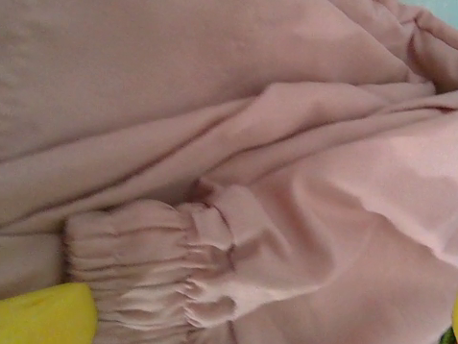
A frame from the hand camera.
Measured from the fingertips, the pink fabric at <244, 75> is 8.0 centimeters away.
